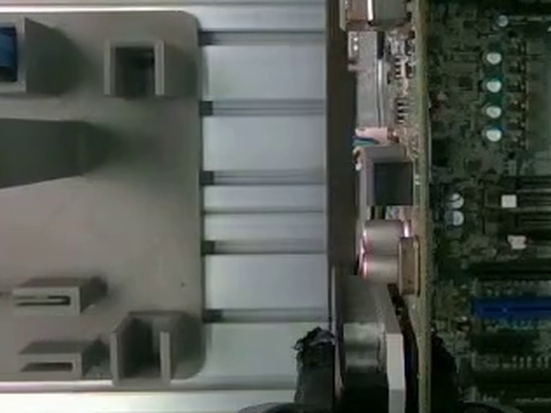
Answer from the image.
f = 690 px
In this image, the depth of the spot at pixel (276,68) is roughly 0.387 m.
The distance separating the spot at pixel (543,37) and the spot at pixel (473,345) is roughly 0.174 m.
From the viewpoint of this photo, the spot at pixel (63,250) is 0.401 m away.
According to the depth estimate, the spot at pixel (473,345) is 0.377 m from the camera.
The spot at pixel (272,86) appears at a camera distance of 0.388 m.
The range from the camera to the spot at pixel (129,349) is 0.374 m.
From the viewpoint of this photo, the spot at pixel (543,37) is 0.355 m away.
